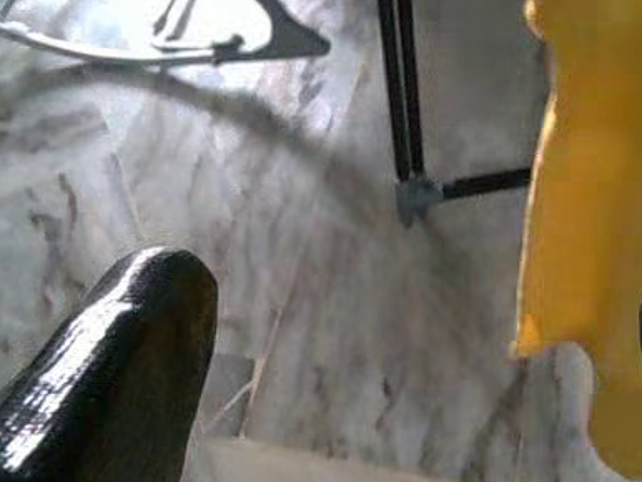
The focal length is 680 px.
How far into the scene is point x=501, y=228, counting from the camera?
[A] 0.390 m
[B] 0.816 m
[B]
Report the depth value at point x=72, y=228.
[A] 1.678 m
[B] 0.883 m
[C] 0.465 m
[B]
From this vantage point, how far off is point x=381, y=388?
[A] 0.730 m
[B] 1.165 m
[A]
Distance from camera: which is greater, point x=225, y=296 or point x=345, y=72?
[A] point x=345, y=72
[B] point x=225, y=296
[A]
